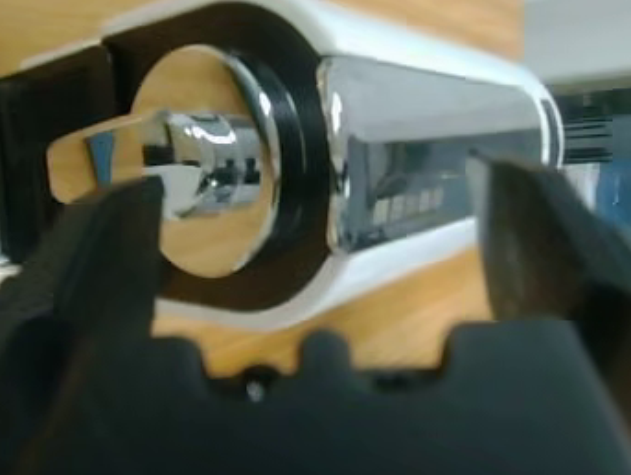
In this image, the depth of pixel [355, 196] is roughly 0.140 m.
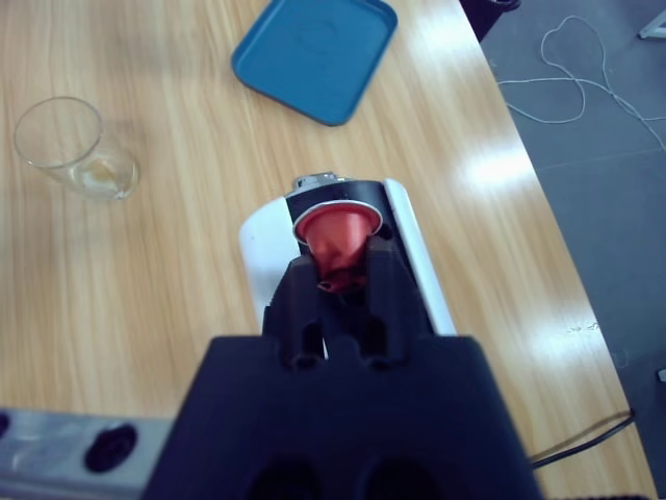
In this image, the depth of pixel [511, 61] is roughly 1.536 m.
